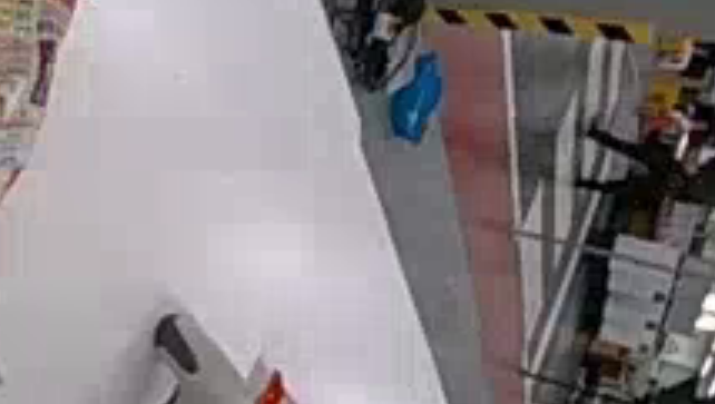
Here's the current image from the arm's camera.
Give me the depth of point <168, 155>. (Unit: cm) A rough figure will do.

48cm, roughly.

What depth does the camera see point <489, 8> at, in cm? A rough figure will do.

I'd estimate 273cm.

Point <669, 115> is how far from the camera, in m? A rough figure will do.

It's about 10.38m away.

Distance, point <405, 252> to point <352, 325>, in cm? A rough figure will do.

Roughly 256cm in a straight line.

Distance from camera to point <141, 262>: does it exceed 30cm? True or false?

True

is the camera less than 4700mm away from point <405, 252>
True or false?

True

